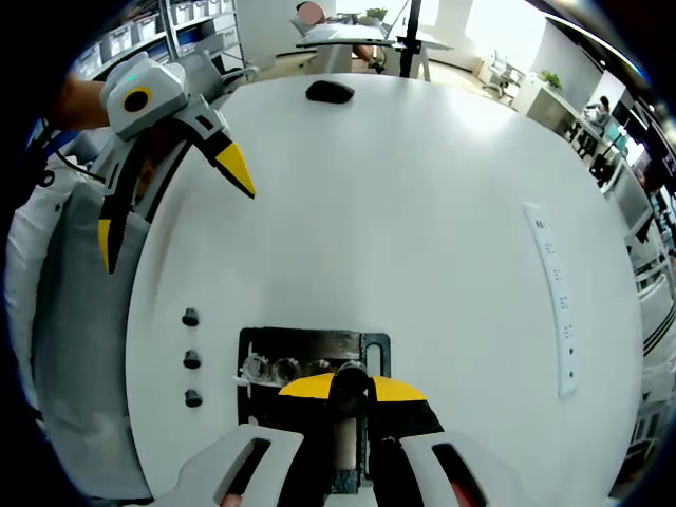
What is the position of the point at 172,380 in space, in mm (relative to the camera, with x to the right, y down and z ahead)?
(-190, 119, 164)

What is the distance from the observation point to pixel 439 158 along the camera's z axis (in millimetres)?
286

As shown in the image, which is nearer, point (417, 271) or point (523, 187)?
point (417, 271)

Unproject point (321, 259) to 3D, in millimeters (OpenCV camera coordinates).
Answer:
(-26, -11, 220)

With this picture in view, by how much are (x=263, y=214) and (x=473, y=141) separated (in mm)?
381

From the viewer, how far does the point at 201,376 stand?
6.72 inches

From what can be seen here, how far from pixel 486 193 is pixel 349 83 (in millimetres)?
389

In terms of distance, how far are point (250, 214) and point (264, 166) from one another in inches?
3.29

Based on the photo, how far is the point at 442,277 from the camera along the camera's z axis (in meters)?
0.22

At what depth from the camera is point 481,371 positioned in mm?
182

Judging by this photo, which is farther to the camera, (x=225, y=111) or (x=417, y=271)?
(x=225, y=111)

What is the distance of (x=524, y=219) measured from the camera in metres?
0.26

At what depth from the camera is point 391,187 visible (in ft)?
0.85

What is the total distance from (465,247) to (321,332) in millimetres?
185

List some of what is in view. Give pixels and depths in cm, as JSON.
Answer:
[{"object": "dark rubber stopper", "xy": [352, 378], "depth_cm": 12.0}]

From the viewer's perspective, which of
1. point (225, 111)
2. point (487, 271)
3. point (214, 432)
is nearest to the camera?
point (214, 432)

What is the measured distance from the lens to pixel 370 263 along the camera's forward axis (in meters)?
0.22

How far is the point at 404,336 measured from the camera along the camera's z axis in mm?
196
